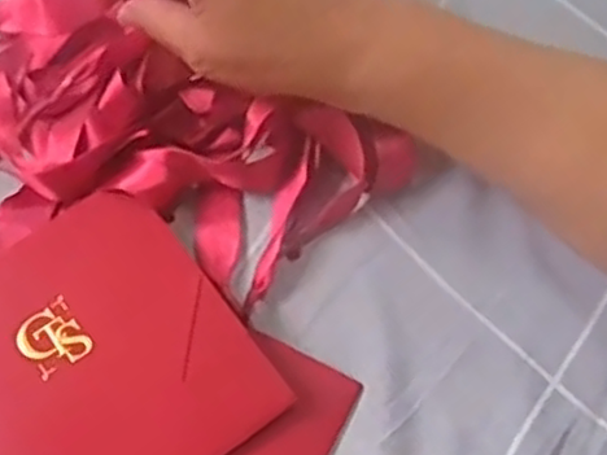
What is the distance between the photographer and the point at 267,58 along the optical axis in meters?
0.36

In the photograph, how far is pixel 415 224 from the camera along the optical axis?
0.40m

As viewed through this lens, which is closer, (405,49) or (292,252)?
(405,49)

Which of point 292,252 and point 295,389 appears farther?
point 292,252

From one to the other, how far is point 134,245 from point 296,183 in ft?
0.27

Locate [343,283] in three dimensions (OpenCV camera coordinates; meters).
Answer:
(0.019, 0.026, 0.384)

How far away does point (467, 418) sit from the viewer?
1.157 ft

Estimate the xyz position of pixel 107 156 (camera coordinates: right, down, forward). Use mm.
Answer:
(-94, -33, 403)

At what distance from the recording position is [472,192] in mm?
395

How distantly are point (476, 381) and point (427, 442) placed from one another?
35mm

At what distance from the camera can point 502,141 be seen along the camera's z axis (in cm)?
36.1

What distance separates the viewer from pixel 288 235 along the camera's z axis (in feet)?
1.30

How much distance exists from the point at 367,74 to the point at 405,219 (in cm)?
7.6

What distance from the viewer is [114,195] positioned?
388mm

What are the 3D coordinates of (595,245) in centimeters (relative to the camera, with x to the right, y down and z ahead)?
(13.0, 0.8, 36.6)

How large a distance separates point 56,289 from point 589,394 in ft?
0.79

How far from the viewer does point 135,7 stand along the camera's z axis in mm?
399

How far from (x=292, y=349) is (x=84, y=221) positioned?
11.4 cm

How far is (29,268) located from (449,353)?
196 millimetres

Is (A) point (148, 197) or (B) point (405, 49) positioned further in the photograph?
(A) point (148, 197)

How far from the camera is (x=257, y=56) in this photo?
0.36 meters
